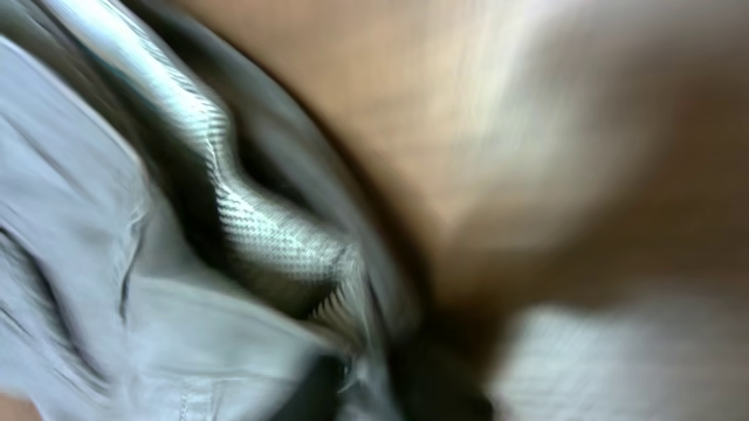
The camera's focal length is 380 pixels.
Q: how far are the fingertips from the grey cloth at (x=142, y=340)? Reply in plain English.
Approximately 5.2 in.
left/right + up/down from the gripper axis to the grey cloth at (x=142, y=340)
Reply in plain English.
Move the gripper 4.1 in to the left and 2.1 in down.
